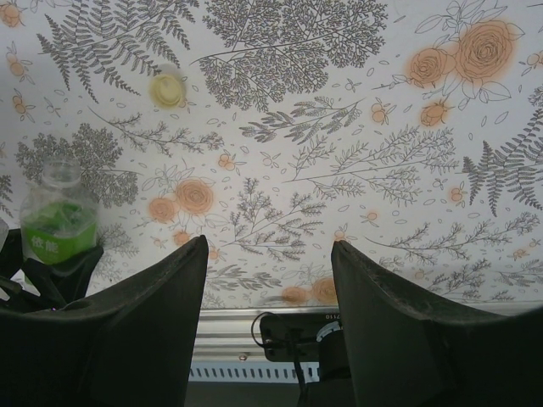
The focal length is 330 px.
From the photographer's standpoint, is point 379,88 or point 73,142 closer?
point 379,88

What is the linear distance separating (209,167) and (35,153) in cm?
18.5

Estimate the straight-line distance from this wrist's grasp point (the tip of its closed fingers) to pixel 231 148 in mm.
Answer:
184

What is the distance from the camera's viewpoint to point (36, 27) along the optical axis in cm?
28.7

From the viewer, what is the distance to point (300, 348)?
0.411 metres

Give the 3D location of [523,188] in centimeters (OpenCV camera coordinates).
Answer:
(22.8, -1.2, 30.2)

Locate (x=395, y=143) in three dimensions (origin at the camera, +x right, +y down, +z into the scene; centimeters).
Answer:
(10.9, -5.2, 29.7)

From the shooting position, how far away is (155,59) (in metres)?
0.288

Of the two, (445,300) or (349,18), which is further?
(349,18)

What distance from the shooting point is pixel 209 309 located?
1.340 ft

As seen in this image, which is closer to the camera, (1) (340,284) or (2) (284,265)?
(1) (340,284)

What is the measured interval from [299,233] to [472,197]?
0.168m

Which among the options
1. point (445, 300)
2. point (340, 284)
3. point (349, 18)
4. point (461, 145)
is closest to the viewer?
point (445, 300)

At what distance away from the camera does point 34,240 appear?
0.318 metres

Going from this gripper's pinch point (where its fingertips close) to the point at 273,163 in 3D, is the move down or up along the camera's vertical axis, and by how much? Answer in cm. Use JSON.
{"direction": "up", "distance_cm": 5.6}

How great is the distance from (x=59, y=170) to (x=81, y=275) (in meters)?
0.113

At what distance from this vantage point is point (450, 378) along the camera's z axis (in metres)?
0.057

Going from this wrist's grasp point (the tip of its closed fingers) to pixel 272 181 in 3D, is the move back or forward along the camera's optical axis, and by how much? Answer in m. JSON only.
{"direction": "forward", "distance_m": 0.176}

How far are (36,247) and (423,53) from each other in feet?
1.278

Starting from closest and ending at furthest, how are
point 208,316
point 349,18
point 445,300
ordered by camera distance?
point 445,300 → point 349,18 → point 208,316

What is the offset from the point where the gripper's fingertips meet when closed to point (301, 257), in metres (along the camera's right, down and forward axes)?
(0.032, 0.040, 0.211)

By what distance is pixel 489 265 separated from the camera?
0.340m

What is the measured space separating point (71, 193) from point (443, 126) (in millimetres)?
374

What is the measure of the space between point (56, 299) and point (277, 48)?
29.5 centimetres

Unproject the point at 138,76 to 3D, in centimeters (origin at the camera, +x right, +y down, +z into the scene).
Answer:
(-12.0, -11.2, 29.6)

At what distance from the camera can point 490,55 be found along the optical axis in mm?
259

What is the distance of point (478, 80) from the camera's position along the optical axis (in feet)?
0.878
